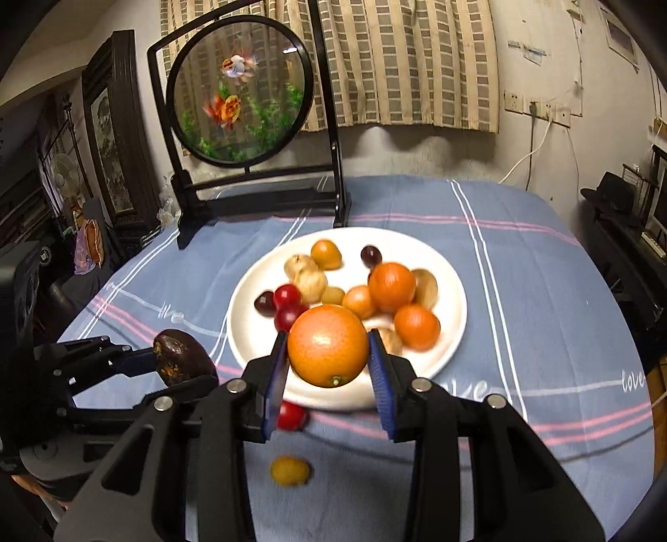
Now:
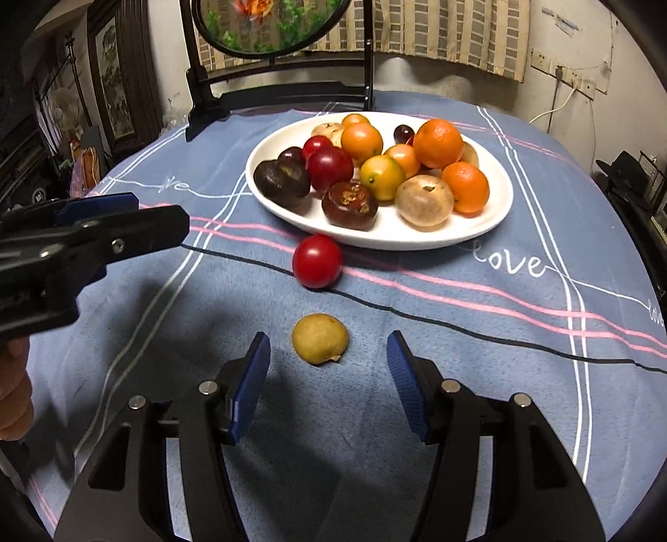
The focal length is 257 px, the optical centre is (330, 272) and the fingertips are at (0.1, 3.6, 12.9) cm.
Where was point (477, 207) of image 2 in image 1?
[429, 342]
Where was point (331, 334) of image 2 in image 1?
[297, 470]
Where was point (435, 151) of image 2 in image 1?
[387, 299]
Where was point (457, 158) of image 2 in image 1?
[410, 298]
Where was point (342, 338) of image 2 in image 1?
[305, 472]
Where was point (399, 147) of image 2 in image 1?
[358, 289]
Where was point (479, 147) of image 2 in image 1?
[440, 264]
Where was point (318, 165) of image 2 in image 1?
[283, 325]
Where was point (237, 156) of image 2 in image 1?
[223, 285]
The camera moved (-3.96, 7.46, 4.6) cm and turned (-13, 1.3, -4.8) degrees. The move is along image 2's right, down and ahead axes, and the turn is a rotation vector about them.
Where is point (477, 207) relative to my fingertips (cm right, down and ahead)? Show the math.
Match in image 1: (429, 342)
Lens distortion: too large to triangulate
Estimated depth: about 17.6 cm
Right of the camera: about 11.8 cm
Down from the camera: about -5.2 cm
Offset = (right, down, depth) - fingertips = (11.8, -5.2, 17.6) - (0.1, 3.6, 12.9) = (11.7, -8.8, 4.7) cm
Is that point where the fingertips would close? no
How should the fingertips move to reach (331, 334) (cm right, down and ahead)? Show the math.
Match in image 1: (297, 470)
Lens distortion: too large to triangulate
Estimated depth: about 12.6 cm
Right of the camera = (x - centre x) * depth / focal length = (331 - 330) * 12.6 / 257 = 0.0 cm
Down from the camera = (y - centre y) * depth / focal length = (334 - 272) * 12.6 / 257 = 3.0 cm
Offset = (right, down, depth) - fingertips = (0.0, 3.0, 12.6) - (0.1, 3.6, 12.9) = (-0.1, -0.6, -0.3) cm
Is that point where the fingertips would close? yes
